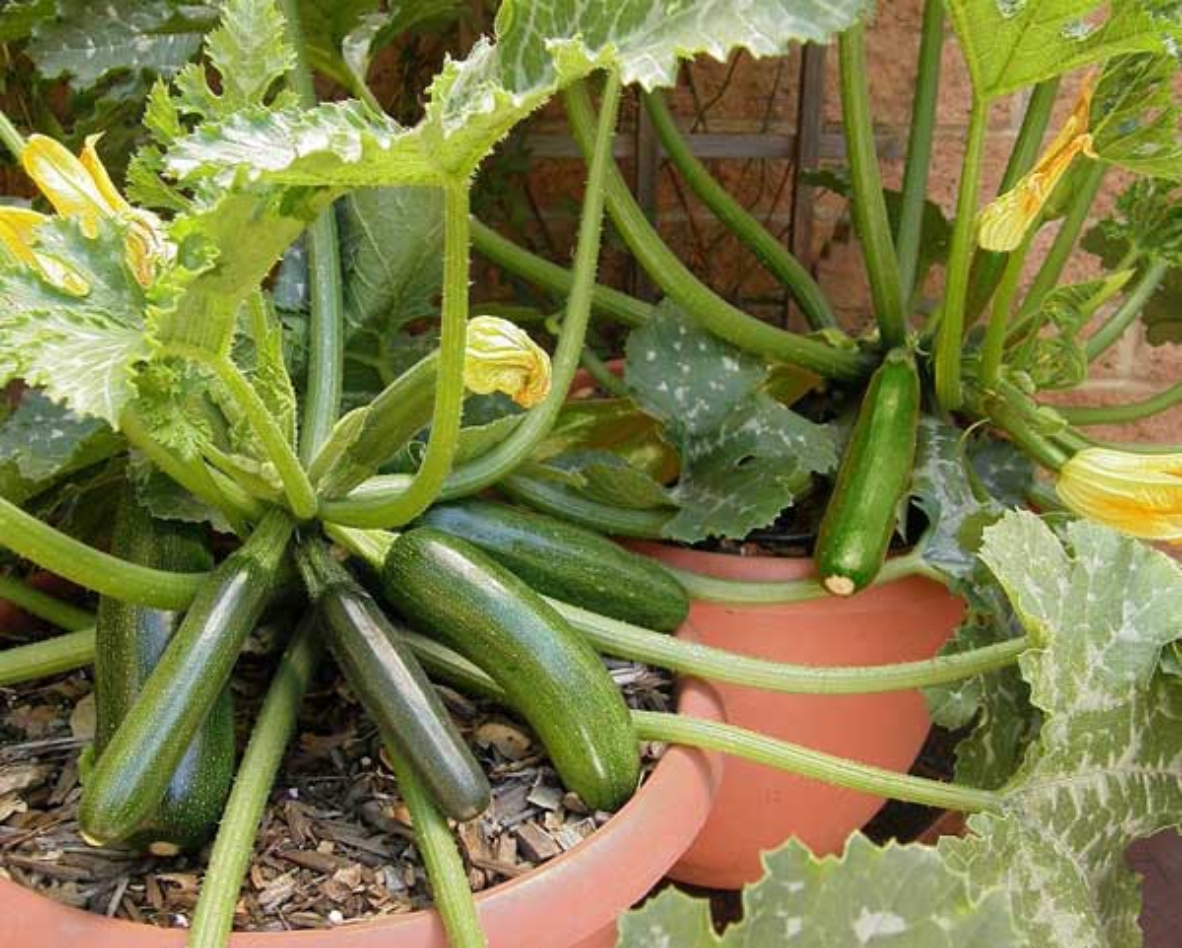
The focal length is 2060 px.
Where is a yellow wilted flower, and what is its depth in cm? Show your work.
Pixel: (1037, 182)
Edge pixels: (987, 249), (1094, 77)
Size in pixels = sqrt((1094 - 987)^2 + (249 - 77)^2) = 203 px
Real size ≈ 12.4 cm
Distance = focal length * real size / size in pixels = 2060 * 12.4 / 203 = 125.8 cm
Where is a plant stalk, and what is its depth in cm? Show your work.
Pixel: (810, 763)
Edge pixels: (633, 720), (999, 807)
Size in pixels = sqrt((999 - 633)^2 + (807 - 720)^2) = 376 px
Real size ≈ 21.6 cm
Distance = focal length * real size / size in pixels = 2060 * 21.6 / 376 = 118.3 cm
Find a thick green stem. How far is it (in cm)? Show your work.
Pixel: (777, 671)
Edge pixels: (548, 600), (1009, 663)
Size in pixels = sqrt((1009 - 548)^2 + (663 - 600)^2) = 465 px
Real size ≈ 27.9 cm
Distance = focal length * real size / size in pixels = 2060 * 27.9 / 465 = 123.6 cm
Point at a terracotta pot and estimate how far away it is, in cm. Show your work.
Pixel: (808, 718)
Edge pixels: (737, 887), (844, 600)
Size in pixels = sqrt((844 - 737)^2 + (887 - 600)^2) = 306 px
Real size ≈ 21.1 cm
Distance = focal length * real size / size in pixels = 2060 * 21.1 / 306 = 142.0 cm
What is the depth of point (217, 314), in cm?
102.4
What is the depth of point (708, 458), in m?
1.417
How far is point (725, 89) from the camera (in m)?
1.749
